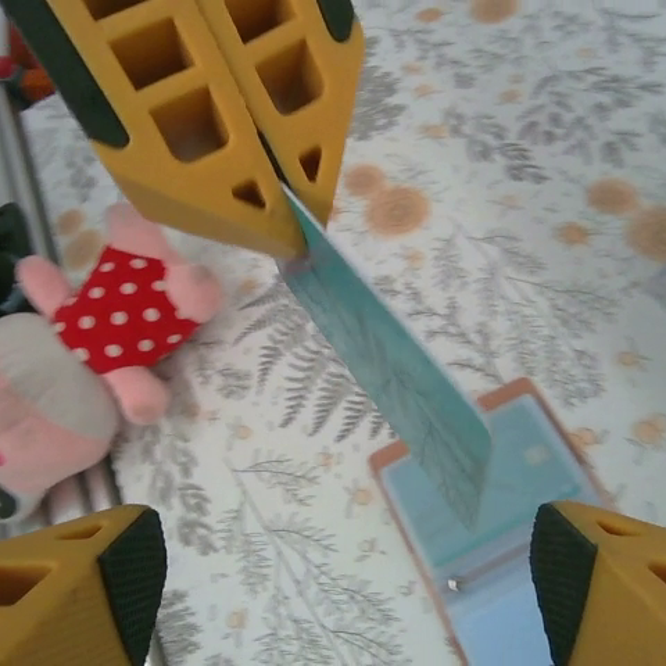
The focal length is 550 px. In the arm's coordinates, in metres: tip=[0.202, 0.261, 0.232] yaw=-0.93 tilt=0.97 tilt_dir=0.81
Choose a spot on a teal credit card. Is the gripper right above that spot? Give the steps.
Teal credit card: at (390, 372)
Going straight down, the gripper lands at: (450, 591)
Error right in the picture ≈ 0.009 m (measured in the arm's xy plane; from this camera angle, the point appears left of the landing spot)
Error up in the picture ≈ 0.028 m
Picture right, in the arm's axes = (cos(yaw), sin(yaw)) = (cos(-0.93), sin(-0.93)) = (0.598, -0.802)
Picture up, in the arm's axes = (-sin(yaw), cos(yaw)) = (0.802, 0.598)
Move = error right × picture right + error up × picture up = 0.009 × (0.598, -0.802) + 0.028 × (0.802, 0.598) = (0.028, 0.010) m
New position = tip + move = (0.202, 0.261) + (0.028, 0.010) = (0.230, 0.271) m
Length of the move = √(0.028² + 0.010²) = 0.030 m
Lined up (within 0.02 m)? 0.030 ≥ 0.02, so no
